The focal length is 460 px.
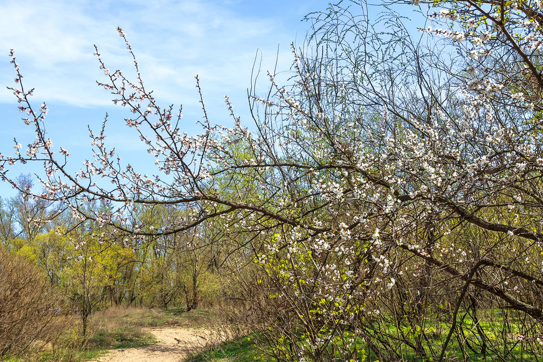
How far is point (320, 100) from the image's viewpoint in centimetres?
705

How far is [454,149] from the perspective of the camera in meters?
4.70

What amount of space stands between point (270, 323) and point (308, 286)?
4.07ft

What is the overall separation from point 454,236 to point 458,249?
0.83 m

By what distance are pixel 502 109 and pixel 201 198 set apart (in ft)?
14.0

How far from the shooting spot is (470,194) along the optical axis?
3.88 meters

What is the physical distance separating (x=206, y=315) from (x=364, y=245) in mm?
12157

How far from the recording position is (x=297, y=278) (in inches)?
203

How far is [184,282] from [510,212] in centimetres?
2336

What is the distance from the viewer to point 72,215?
459cm

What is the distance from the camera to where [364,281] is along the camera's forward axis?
16.0ft

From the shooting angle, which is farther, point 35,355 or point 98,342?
point 98,342

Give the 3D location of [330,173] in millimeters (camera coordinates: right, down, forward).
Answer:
(839, -105, 6362)

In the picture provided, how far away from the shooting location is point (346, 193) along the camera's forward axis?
5000 mm

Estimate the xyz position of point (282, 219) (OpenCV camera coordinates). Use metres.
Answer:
(0.11, 0.36, 4.29)

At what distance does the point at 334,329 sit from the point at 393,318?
240 cm

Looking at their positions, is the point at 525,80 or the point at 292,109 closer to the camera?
the point at 525,80

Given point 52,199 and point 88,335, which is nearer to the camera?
point 52,199

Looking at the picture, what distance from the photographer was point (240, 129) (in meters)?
5.43

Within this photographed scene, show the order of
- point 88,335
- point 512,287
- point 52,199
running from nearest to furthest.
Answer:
point 52,199, point 512,287, point 88,335

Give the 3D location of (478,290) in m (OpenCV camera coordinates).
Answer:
(3.15, 1.66, 6.69)

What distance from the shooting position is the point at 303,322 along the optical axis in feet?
17.7

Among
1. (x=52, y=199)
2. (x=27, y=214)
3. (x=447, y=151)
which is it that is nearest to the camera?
(x=52, y=199)
